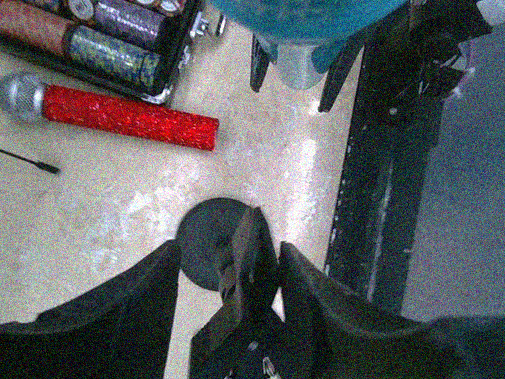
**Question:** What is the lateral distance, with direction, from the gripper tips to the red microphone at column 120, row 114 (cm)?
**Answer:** 13 left

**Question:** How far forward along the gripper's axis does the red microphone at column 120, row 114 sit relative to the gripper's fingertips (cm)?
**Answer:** 22

